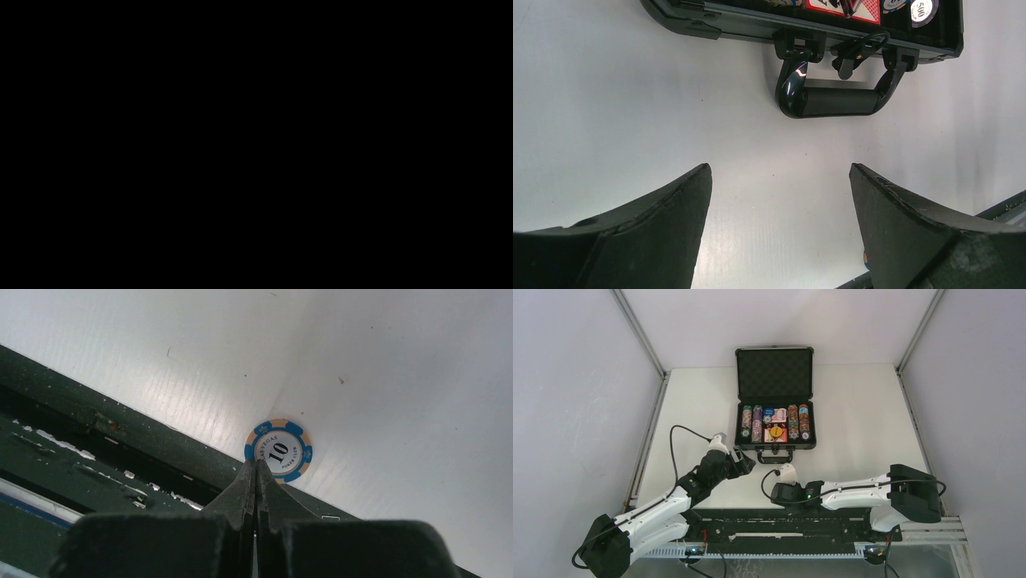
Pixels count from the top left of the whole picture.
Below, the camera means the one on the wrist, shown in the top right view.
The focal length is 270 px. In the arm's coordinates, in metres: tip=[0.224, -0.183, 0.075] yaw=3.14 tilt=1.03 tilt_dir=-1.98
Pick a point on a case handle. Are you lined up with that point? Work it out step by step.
Case handle: pixel (841, 101)
Where the gripper would land if lowered vertically: (731, 162)
Offset right in the picture ≈ 0.094 m
Offset up in the picture ≈ 0.051 m
Picture right, in the arm's axes = (cos(yaw), sin(yaw)) = (cos(3.14), sin(3.14)) = (-1.000, 0.002)
Picture up, in the arm's axes = (-sin(yaw), cos(yaw)) = (-0.002, -1.000)
Move = offset right * picture right + offset up * picture up = 0.094 * (-1.000, 0.002) + 0.051 * (-0.002, -1.000) = (-0.094, -0.051) m
Target = tip + move = (0.224, -0.183) + (-0.094, -0.051) = (0.130, -0.234) m
Length of the move = sqrt((-0.094)^2 + (-0.051)^2) = 0.107 m
Lined up (within 0.02 m)? 0.107 >= 0.02, so no
